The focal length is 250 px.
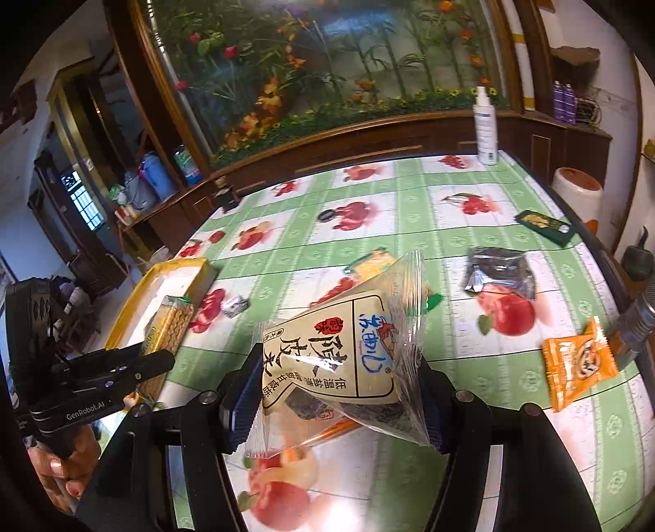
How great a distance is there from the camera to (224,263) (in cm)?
44.3

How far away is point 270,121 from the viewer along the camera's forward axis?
3.664 feet

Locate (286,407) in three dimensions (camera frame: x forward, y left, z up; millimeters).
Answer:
(88, 19, -49)

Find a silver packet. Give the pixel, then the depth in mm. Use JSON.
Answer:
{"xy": [499, 274], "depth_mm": 221}

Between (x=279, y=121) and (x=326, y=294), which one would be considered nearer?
(x=326, y=294)

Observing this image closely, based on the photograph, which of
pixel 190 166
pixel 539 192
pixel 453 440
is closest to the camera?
pixel 453 440

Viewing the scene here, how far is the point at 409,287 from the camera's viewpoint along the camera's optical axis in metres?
0.099

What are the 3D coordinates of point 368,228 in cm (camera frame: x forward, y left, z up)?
(37.9, -5.2, 8.2)

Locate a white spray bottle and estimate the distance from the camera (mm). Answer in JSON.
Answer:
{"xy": [484, 127], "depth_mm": 370}

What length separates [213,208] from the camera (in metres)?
1.456

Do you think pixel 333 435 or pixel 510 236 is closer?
pixel 333 435

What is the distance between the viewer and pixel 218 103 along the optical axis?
105.8 centimetres

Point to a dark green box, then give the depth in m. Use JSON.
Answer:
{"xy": [544, 225], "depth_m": 0.251}

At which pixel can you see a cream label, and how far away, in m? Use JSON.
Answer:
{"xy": [344, 351], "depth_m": 0.083}

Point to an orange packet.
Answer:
[577,364]

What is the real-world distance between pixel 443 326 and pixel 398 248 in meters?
0.135

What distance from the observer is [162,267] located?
449mm

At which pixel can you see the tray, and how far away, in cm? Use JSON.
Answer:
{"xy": [176, 269], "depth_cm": 44.4}

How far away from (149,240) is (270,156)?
4.776 feet

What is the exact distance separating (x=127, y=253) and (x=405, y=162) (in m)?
2.478

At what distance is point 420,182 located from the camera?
438 millimetres

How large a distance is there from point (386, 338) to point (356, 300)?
0.018 m

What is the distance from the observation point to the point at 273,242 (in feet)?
1.429
